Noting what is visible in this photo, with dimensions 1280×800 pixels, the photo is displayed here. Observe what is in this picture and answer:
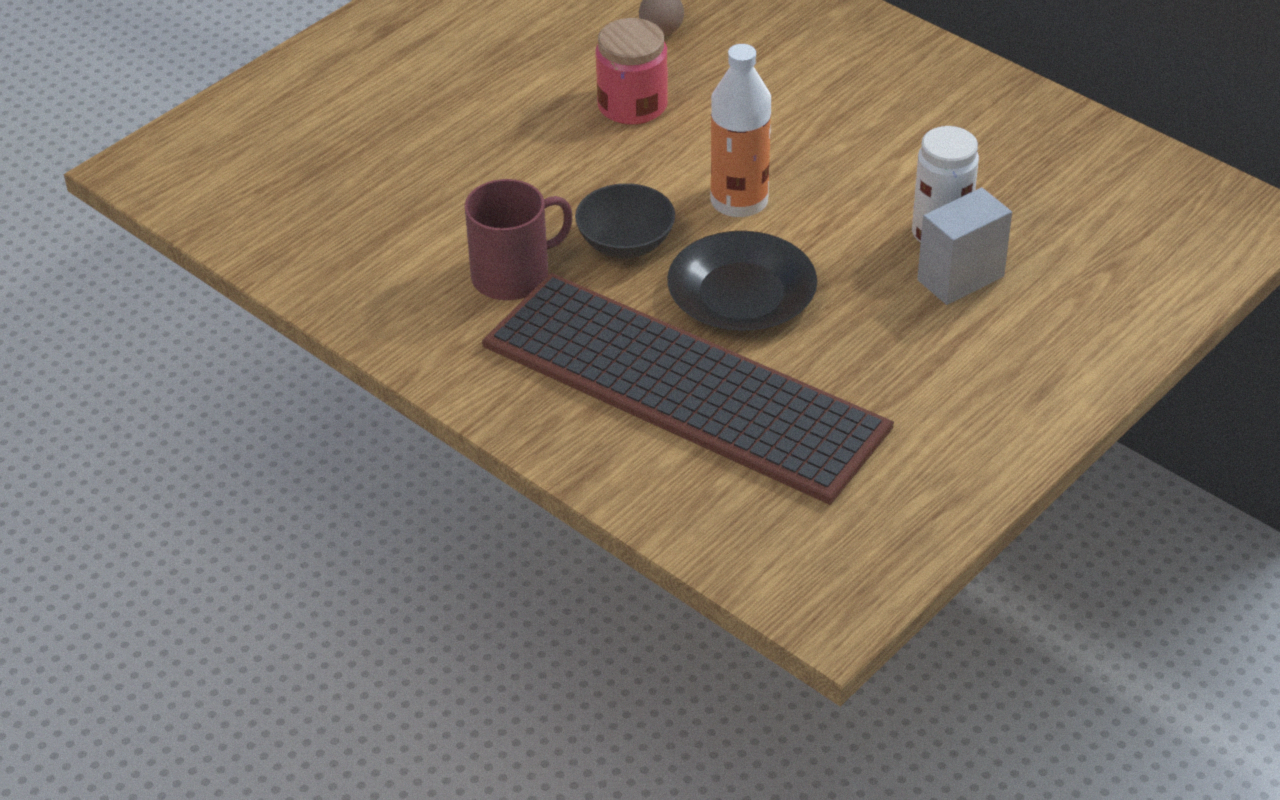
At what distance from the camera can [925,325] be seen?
100.13 inches

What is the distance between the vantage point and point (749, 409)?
243.1 centimetres

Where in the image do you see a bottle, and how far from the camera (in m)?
(740,137), 2.597 m

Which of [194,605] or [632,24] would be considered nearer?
[632,24]

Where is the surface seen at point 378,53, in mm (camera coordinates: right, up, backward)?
(-326, 432, -2913)

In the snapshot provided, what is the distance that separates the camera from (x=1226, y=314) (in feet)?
8.361

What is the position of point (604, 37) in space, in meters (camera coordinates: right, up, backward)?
(-0.042, 0.428, -2.756)

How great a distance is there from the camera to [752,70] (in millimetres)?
2566

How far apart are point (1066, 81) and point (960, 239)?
621mm

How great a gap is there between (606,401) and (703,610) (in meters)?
0.285

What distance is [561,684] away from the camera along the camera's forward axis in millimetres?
3052

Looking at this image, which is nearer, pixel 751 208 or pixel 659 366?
pixel 659 366

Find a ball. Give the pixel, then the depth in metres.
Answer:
(663,14), 2.889 metres

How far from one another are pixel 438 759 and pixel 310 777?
16.2cm

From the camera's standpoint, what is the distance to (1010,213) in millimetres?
2531

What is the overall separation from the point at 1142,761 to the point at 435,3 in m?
1.317

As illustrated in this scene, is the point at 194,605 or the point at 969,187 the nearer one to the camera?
the point at 969,187

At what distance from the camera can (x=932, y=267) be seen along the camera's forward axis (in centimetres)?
255.8

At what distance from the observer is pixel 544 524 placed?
325.4 centimetres
